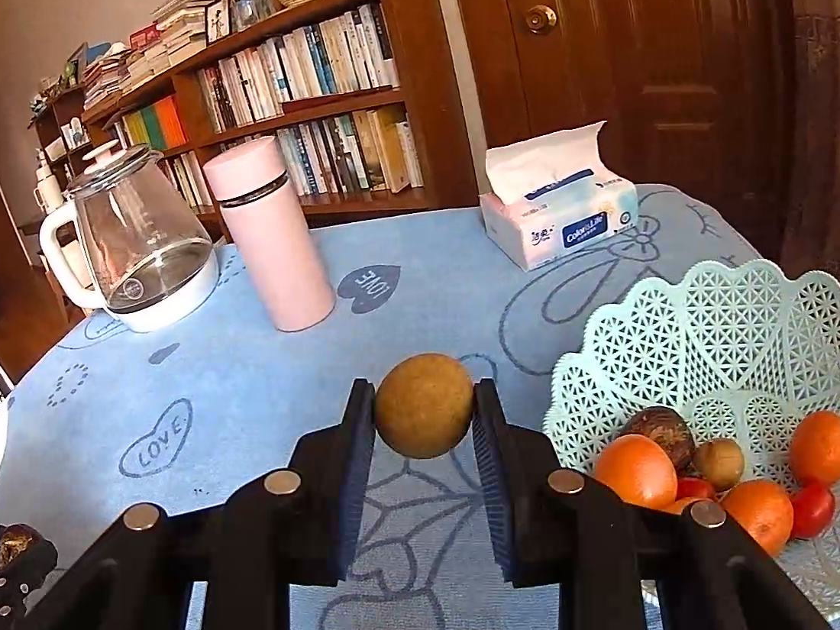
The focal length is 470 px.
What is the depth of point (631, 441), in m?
0.18
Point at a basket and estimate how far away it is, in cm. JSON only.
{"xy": [749, 350], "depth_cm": 23.6}
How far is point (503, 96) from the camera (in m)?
1.12
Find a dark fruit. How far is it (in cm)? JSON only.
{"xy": [663, 425], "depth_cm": 20.4}
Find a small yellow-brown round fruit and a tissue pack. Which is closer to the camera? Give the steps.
Small yellow-brown round fruit: pixel (422, 402), depth: about 11.2 cm
Tissue pack: pixel (554, 198), depth: about 39.8 cm
Compare the depths: 11.2 < 39.8
Closer to the camera: small yellow-brown round fruit
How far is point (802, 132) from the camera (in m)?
0.65
